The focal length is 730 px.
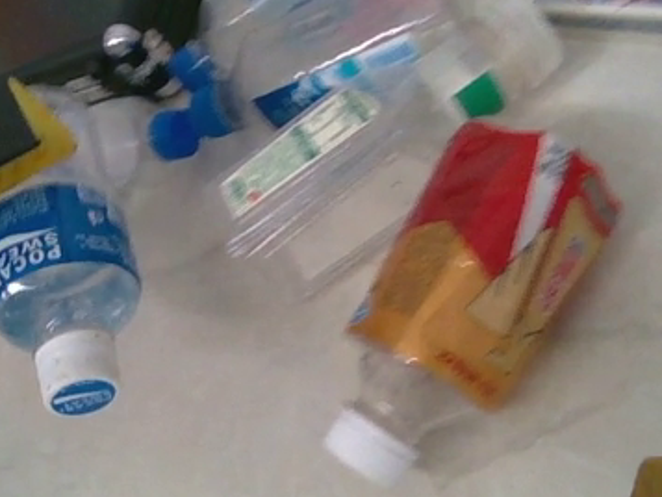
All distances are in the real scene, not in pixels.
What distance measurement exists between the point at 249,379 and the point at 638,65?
219 millimetres

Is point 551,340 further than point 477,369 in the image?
Yes

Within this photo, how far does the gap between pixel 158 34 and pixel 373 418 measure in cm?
32.7

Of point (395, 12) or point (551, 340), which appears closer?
point (551, 340)

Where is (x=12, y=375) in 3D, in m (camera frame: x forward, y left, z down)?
(0.449, 0.204, 0.082)

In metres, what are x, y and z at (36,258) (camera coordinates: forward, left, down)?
(0.264, 0.111, 0.004)

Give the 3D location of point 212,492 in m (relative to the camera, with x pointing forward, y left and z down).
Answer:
(0.324, 0.053, 0.109)

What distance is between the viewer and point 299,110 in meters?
0.370

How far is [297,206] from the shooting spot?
0.305 metres

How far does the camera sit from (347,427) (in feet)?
0.835

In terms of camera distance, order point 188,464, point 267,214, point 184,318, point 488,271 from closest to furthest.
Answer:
point 488,271
point 267,214
point 188,464
point 184,318

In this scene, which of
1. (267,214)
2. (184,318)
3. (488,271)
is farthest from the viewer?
(184,318)

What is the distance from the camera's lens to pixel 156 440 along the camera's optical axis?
357mm

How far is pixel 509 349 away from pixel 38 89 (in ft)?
1.331

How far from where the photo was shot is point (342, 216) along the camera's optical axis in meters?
0.363

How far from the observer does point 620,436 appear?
0.822 feet

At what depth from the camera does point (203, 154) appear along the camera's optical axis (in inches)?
17.72

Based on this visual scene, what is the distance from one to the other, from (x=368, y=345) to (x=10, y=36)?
44.9cm

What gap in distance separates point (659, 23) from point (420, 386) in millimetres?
180

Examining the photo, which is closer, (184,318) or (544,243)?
(544,243)

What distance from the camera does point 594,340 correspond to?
0.270m

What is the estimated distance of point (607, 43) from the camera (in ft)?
1.085

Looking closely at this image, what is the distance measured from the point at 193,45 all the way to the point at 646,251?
0.942 feet
